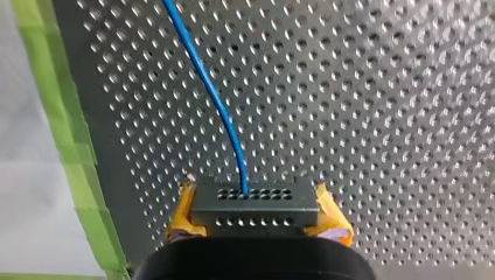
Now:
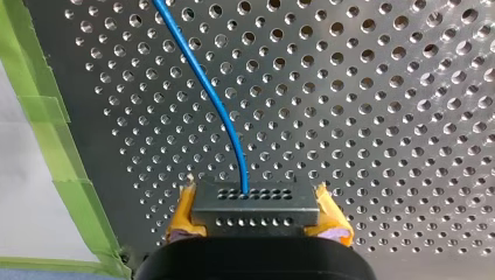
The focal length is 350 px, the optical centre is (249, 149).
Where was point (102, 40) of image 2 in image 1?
[130, 105]
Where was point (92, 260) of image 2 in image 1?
[100, 275]
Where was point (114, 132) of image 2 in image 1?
[132, 171]
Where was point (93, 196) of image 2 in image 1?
[109, 221]
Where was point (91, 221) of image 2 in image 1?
[104, 241]
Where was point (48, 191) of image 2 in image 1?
[69, 217]
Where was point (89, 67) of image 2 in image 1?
[117, 123]
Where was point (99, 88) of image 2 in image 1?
[124, 138]
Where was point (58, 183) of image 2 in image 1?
[80, 210]
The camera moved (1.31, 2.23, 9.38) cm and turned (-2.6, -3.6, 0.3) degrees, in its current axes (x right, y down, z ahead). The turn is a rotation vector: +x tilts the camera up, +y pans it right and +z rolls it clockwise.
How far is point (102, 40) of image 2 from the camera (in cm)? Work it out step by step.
Same point in image 1: (130, 105)
Lens distortion: small
Corrected for the turn = (130, 105) rotated by (2.6, 3.6, -0.3) degrees = (153, 90)
Shift in x = 153 − 102 = 51 px
Pixels from centre = 153 − 249 = -96 px
Depth = (focal length × move right − pixels from centre × move ahead) ÷ shift = (350 × 1.31 − (-96) × 9.38) ÷ 51 = (458.5 − (-900.48)) ÷ 51 = 1358.98 ÷ 51 = 26.6 cm
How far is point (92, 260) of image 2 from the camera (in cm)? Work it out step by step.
Same point in image 1: (100, 275)
Lens distortion: small
Corrected for the turn = (100, 275) rotated by (2.6, 3.6, -0.3) degrees = (128, 255)
Shift in x = 128 − 92 = 36 px
Pixels from centre = 128 − 249 = -121 px
Depth = (focal length × move right − pixels from centre × move ahead) ÷ shift = (350 × 1.31 − (-121) × 9.38) ÷ 36 = (458.5 − (-1134.98)) ÷ 36 = 1593.48 ÷ 36 = 44.3 cm
